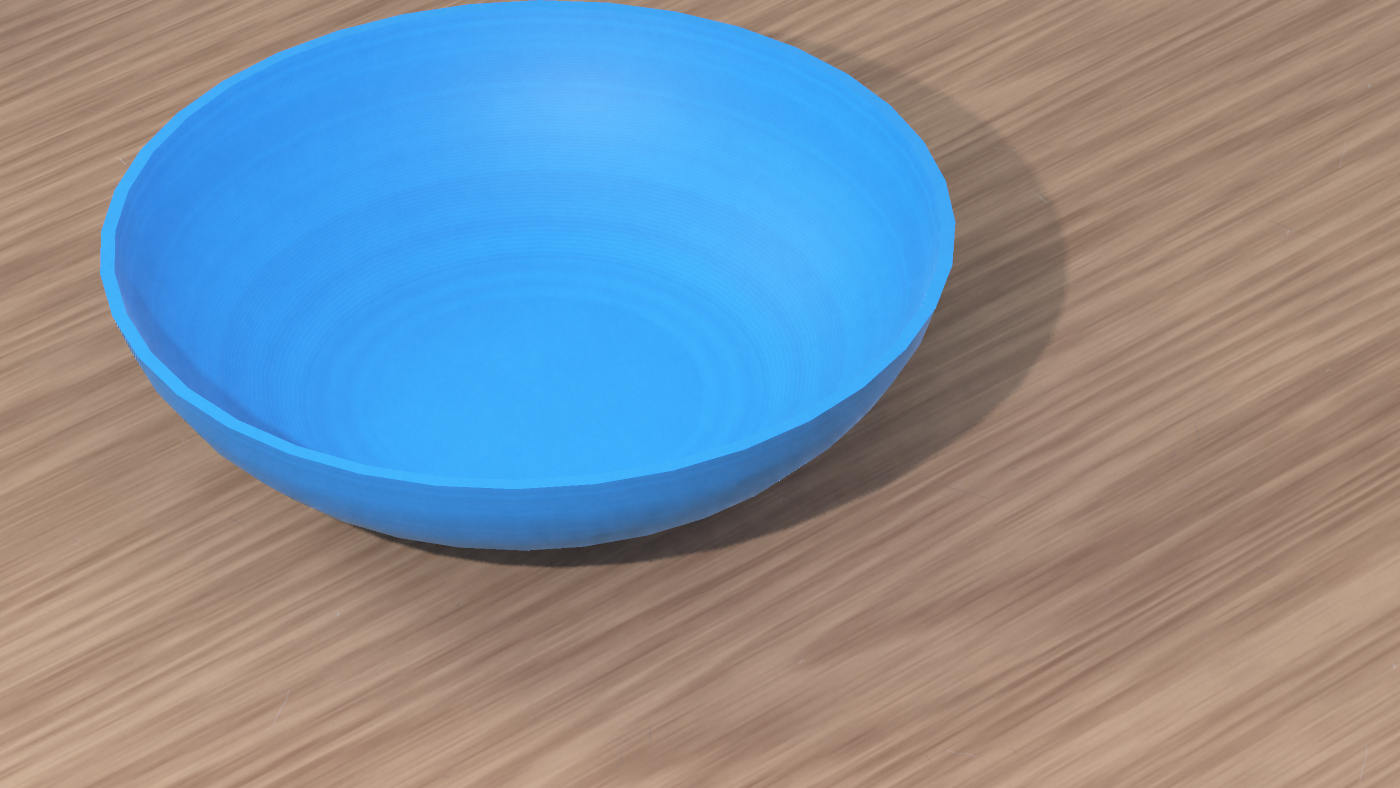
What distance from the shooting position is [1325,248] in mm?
1063

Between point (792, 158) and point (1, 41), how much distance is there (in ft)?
0.711

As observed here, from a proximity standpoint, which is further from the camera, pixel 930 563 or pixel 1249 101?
pixel 1249 101

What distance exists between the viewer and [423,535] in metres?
0.941

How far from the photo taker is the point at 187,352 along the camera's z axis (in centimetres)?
99.6

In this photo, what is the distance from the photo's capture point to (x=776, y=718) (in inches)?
36.79

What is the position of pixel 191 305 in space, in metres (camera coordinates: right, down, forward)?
(-0.110, -0.019, 1.010)

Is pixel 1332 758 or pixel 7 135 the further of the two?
pixel 7 135

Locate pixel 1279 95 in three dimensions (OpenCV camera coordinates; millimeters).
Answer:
(138, -71, 1114)

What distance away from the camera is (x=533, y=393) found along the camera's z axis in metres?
1.016

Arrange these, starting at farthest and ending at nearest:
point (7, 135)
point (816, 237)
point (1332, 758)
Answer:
point (7, 135), point (816, 237), point (1332, 758)

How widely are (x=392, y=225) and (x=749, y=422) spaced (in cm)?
10.3

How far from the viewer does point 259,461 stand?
938mm

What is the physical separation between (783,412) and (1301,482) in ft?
0.365

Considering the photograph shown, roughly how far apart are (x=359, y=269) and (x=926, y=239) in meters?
0.133

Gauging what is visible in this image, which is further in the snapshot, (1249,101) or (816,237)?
(1249,101)

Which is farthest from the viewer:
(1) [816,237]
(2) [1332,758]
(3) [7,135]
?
(3) [7,135]

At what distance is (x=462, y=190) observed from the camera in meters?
1.059

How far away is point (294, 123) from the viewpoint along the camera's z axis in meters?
1.046

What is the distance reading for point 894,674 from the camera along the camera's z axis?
0.945 meters

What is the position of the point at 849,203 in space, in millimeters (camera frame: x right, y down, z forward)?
(33, -42, 1030)

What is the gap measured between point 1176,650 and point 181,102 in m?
0.303

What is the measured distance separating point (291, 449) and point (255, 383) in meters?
0.082
